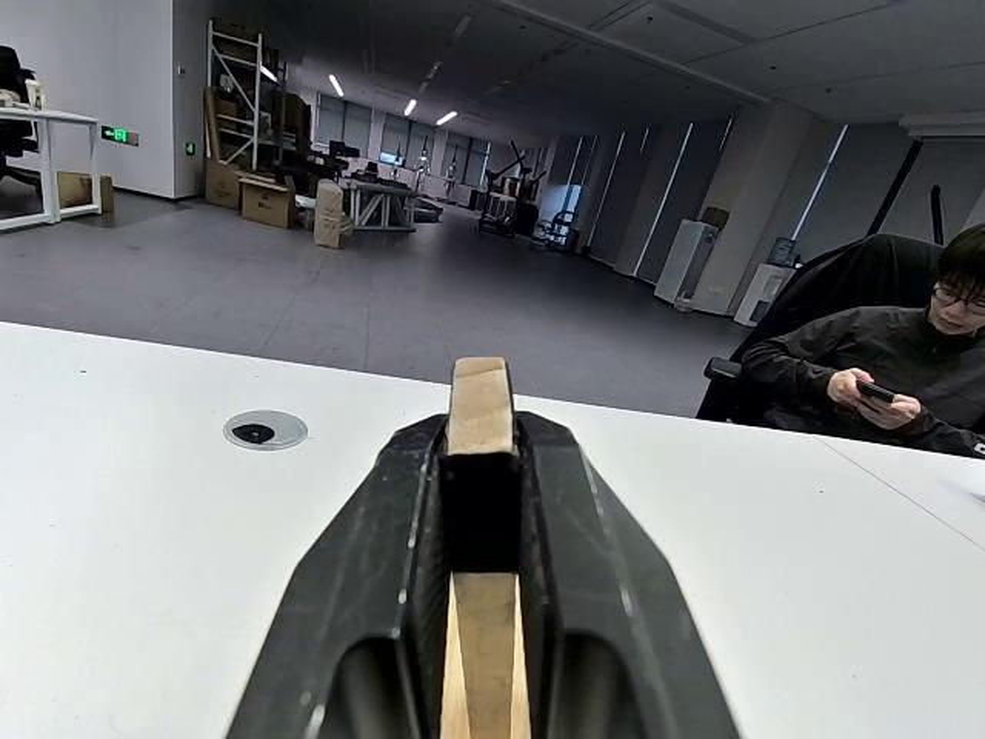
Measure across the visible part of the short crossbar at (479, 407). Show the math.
Actual span ~ 1.2 cm
Edges: (450, 407), (513, 407)
Span in pixels = 513 - 450 = 63 px
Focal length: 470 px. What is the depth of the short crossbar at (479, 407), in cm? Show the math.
Depth = focal length * actual span / span in pixels = 470 * 1.2 / 63 = 9.0 cm
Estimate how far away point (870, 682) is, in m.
0.274
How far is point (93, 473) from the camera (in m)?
0.279
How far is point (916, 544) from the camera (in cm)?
44.6
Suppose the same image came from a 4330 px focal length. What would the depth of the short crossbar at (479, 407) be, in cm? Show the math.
Depth = focal length * actual span / span in pixels = 4330 * 1.2 / 63 = 82.5 cm
